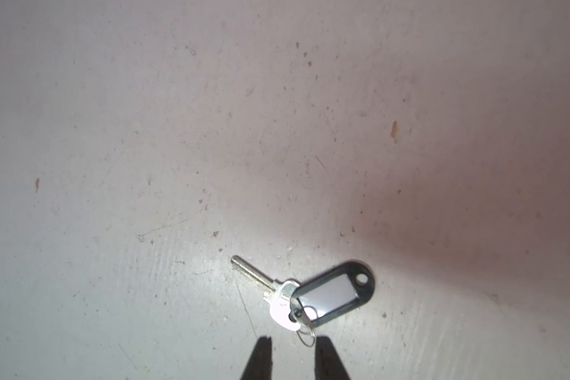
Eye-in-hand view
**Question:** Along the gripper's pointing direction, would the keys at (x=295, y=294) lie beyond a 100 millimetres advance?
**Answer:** No

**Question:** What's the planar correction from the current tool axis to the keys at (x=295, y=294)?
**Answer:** 1 millimetre to the right / 31 millimetres down

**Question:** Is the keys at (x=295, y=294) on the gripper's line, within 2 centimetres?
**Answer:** No

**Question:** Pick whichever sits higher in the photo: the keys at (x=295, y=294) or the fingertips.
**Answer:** The keys at (x=295, y=294)

